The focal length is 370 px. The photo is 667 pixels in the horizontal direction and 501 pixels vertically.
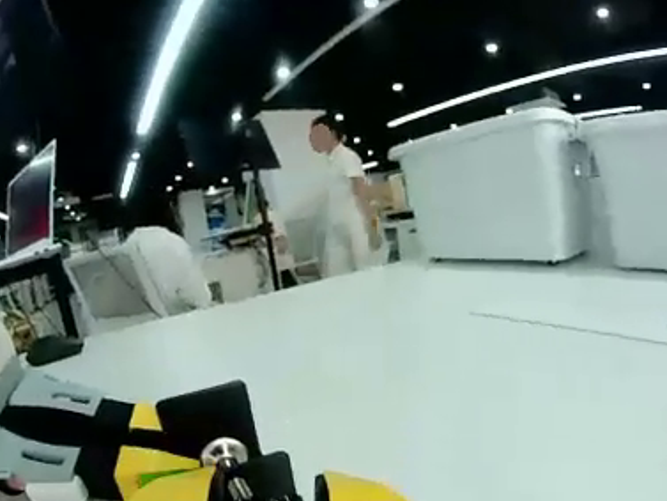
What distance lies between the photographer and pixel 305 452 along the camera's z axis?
191mm

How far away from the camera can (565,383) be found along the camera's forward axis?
0.712 ft

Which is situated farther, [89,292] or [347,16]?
[347,16]

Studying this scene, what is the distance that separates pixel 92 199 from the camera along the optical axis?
4433 mm

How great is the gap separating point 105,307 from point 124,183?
411.3 cm

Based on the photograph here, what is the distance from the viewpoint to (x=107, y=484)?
12.8cm

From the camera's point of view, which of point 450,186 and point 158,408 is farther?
point 450,186

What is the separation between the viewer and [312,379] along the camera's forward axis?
0.30m

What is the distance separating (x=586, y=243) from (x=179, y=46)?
10.736 feet

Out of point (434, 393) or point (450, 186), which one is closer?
point (434, 393)

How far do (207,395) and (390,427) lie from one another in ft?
0.37

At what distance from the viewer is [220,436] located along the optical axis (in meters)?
0.17

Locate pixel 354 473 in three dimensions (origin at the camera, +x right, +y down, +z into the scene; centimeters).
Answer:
(1.5, 11.3, 16.7)

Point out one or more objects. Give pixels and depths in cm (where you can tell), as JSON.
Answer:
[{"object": "person", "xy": [340, 193]}, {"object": "knob", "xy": [223, 452], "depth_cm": 14.3}]

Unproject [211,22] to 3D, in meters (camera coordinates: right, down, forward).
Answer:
(-1.033, -2.187, 2.914)

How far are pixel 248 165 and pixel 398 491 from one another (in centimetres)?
201.5

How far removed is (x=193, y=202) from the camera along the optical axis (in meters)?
4.90

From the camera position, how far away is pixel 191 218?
491.1 centimetres
